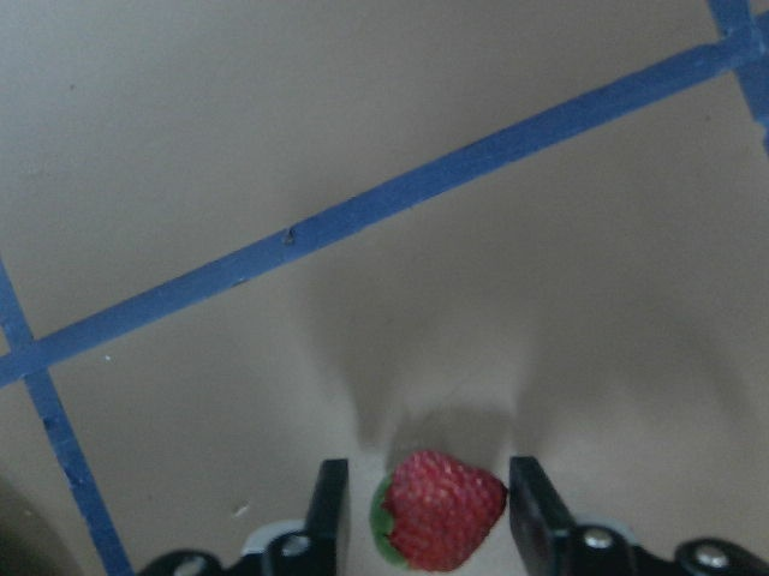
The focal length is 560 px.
Query: How close are the fingertips to the strawberry, distance-wise? (in millimetres) Use a full sentence.
Result: From the end effector fingertips to the strawberry it is 12 millimeters.
